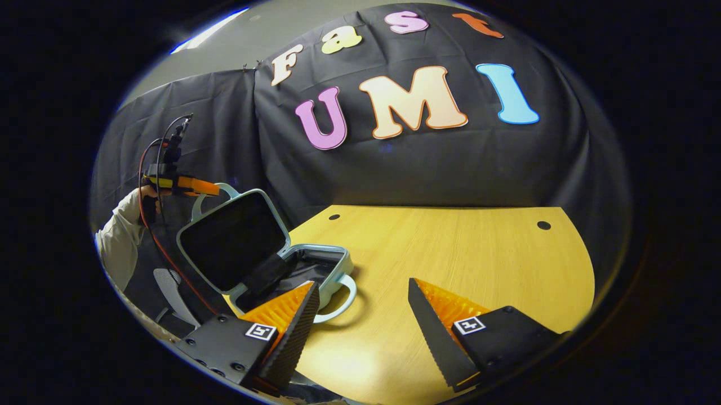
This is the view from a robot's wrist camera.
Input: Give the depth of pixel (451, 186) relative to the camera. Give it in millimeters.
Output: Somewhere near 625 mm.
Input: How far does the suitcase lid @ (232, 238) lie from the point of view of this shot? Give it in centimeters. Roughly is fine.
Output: It's roughly 38 cm from the lens.
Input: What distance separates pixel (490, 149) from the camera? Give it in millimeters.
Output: Roughly 488 mm from the viewpoint.
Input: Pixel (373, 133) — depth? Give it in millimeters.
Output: Somewhere near 663 mm.
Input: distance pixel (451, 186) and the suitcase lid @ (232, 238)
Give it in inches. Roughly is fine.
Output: ~29 in
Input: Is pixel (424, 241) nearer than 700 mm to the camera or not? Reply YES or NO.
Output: YES.
